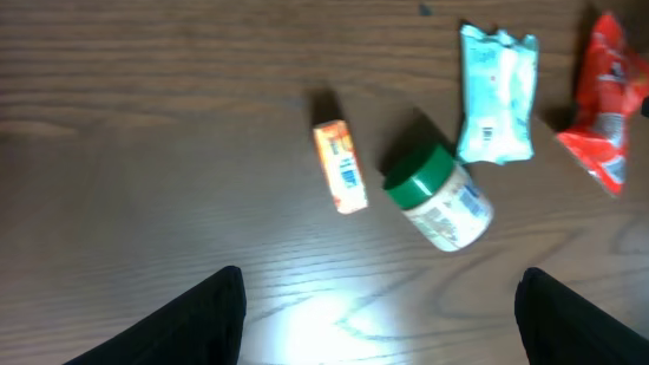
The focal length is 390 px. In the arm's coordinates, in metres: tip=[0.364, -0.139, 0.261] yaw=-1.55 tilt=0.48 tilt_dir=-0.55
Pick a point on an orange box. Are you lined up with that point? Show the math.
Orange box: at (334, 144)
Going straight down, the gripper lands at: (298, 171)
Error right in the image ≈ 0.026 m
Error up in the image ≈ 0.026 m
Image right, in the arm's axes = (cos(yaw), sin(yaw)) = (cos(-1.55), sin(-1.55)) = (0.021, -1.000)
Image up, in the arm's axes = (-sin(yaw), cos(yaw)) = (1.000, 0.021)
Move = error right × image right + error up × image up = 0.026 × (0.021, -1.000) + 0.026 × (1.000, 0.021) = (0.027, -0.025) m
Target = tip + move = (0.364, -0.139) + (0.027, -0.025) = (0.391, -0.164) m
Length of the move = √(0.027² + (-0.025)²) = 0.037 m
Lined up (within 0.02 m)? 0.037 ≥ 0.02, so no
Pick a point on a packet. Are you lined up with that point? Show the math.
Packet: at (499, 58)
Going straight down, the gripper lands at: (298, 171)
Error right in the image ≈ 0.189 m
Error up in the image ≈ 0.108 m
Image right, in the arm's axes = (cos(yaw), sin(yaw)) = (cos(-1.55), sin(-1.55)) = (0.021, -1.000)
Image up, in the arm's axes = (-sin(yaw), cos(yaw)) = (1.000, 0.021)
Move = error right × image right + error up × image up = 0.189 × (0.021, -1.000) + 0.108 × (1.000, 0.021) = (0.112, -0.187) m
Target = tip + move = (0.364, -0.139) + (0.112, -0.187) = (0.476, -0.326) m
Length of the move = √(0.112² + (-0.187)²) = 0.218 m
Lined up (within 0.02 m)? 0.218 ≥ 0.02, so no
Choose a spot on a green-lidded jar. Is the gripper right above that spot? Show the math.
Green-lidded jar: at (428, 186)
Going straight down, the gripper lands at: (298, 171)
Error right in the image ≈ 0.101 m
Error up in the image ≈ -0.007 m
Image right, in the arm's axes = (cos(yaw), sin(yaw)) = (cos(-1.55), sin(-1.55)) = (0.021, -1.000)
Image up, in the arm's axes = (-sin(yaw), cos(yaw)) = (1.000, 0.021)
Move = error right × image right + error up × image up = 0.101 × (0.021, -1.000) + (-0.007) × (1.000, 0.021) = (-0.005, -0.101) m
Target = tip + move = (0.364, -0.139) + (-0.005, -0.101) = (0.359, -0.240) m
Length of the move = √((-0.005)² + (-0.101)²) = 0.101 m
Lined up (within 0.02 m)? 0.101 ≥ 0.02, so no
